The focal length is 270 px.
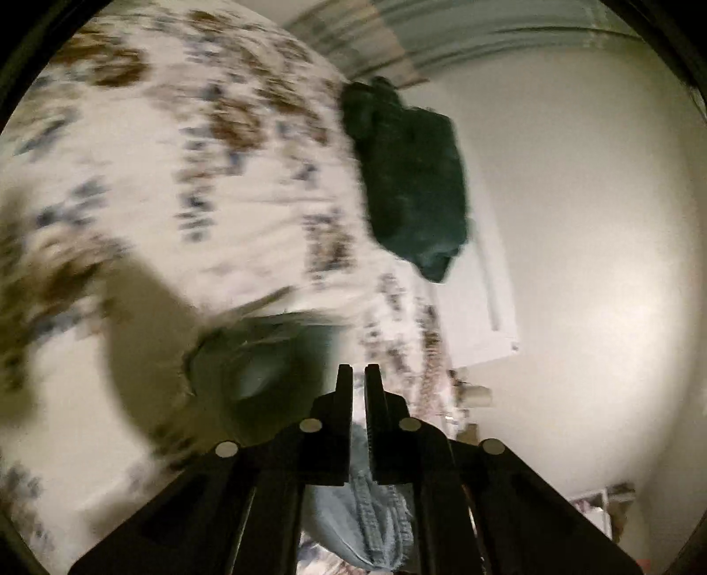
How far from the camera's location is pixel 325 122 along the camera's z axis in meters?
0.702

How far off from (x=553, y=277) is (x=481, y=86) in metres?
1.342

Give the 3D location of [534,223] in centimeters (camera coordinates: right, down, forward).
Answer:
(109.8, -45.8, 132.3)

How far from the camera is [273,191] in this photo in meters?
0.479

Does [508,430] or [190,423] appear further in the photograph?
[508,430]

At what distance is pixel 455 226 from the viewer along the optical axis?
1149 millimetres

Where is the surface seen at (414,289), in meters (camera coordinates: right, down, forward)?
(0.273, -0.040, 1.173)

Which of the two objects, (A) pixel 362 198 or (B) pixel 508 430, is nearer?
(A) pixel 362 198

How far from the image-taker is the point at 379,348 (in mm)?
771

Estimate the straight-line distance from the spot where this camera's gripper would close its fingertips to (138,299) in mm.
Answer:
281

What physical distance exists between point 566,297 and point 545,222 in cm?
49.0

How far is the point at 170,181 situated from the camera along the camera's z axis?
0.958ft

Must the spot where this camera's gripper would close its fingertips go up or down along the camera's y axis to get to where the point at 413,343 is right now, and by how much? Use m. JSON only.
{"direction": "down", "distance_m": 0.139}

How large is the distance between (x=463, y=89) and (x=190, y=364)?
2043 millimetres

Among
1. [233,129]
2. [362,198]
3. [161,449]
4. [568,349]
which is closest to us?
[161,449]

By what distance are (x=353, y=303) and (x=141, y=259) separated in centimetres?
50.4

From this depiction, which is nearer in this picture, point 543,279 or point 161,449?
point 161,449

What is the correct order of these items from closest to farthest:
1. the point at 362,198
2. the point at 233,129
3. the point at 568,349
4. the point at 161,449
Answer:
the point at 161,449
the point at 233,129
the point at 362,198
the point at 568,349

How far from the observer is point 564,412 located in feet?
4.691

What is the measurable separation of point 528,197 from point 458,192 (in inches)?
24.78

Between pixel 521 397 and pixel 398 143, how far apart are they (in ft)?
5.884

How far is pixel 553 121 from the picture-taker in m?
1.085

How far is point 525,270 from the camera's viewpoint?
4.631 feet

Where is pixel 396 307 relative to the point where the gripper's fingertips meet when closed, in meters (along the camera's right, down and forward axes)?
(0.151, -0.005, 0.806)

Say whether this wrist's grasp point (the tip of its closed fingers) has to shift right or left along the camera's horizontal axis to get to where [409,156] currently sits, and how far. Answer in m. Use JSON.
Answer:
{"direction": "right", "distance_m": 0.209}

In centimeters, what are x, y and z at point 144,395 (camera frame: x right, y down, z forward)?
(-24.0, 11.1, 22.9)

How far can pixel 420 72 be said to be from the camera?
1330mm
